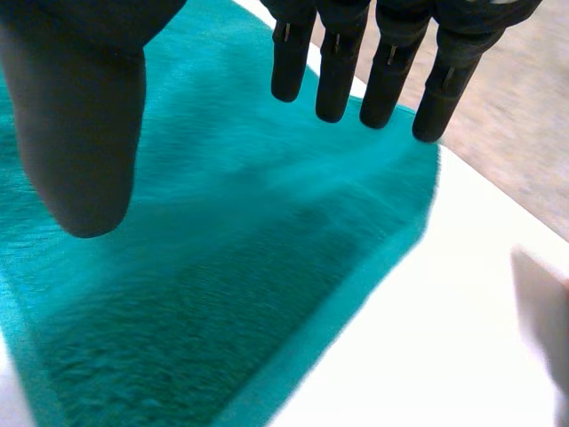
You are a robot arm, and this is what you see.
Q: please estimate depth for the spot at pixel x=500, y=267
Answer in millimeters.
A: 301 mm
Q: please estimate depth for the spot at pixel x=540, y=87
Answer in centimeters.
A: 45.7 cm
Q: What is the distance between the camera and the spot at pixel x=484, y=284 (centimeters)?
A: 26.8 cm
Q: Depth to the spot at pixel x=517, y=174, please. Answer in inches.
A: 19.9 in
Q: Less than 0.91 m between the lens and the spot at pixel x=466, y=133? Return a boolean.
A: true
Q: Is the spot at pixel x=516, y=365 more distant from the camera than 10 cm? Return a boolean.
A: true
